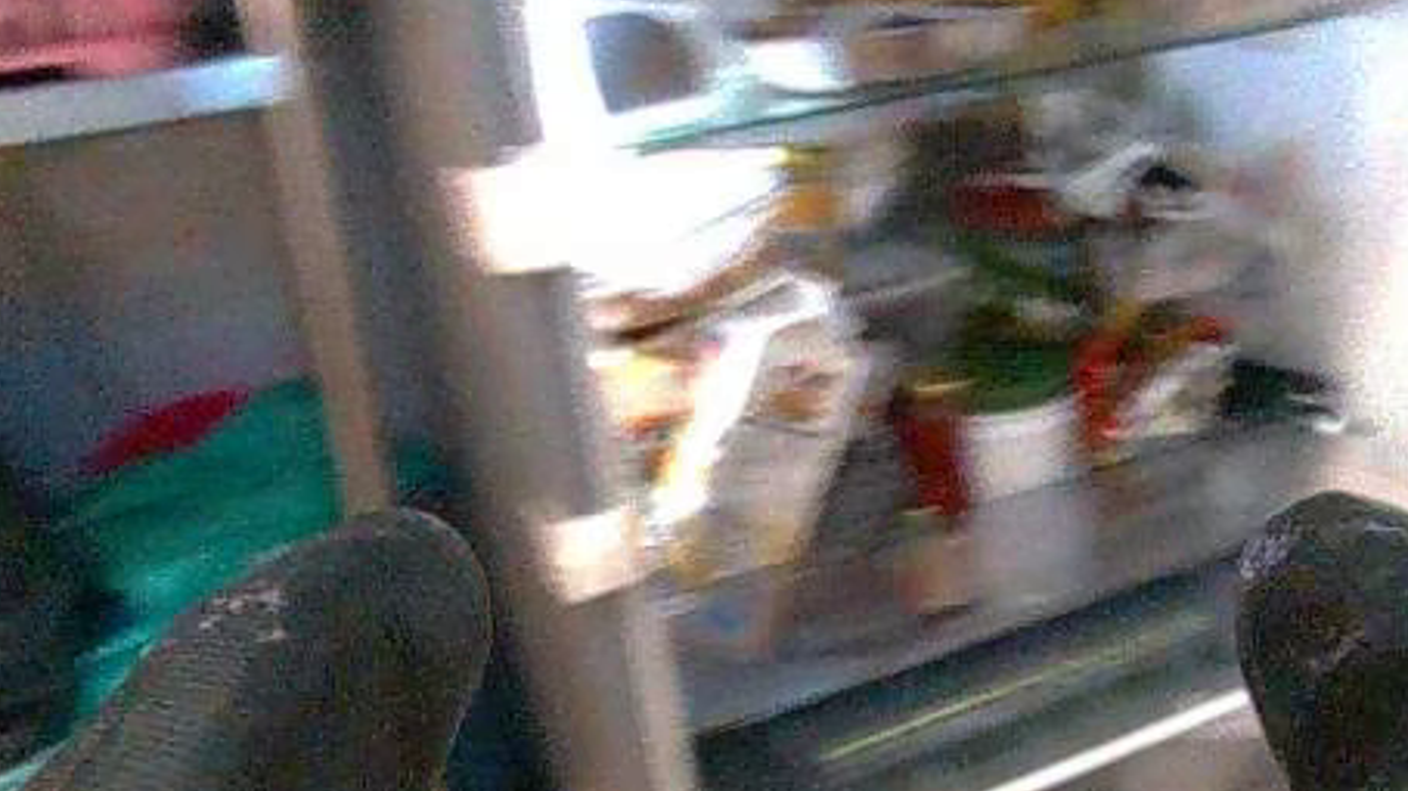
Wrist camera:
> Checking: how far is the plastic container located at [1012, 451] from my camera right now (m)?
0.762 meters
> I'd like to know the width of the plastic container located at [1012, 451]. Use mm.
50 millimeters
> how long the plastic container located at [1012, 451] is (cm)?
7.2 centimeters
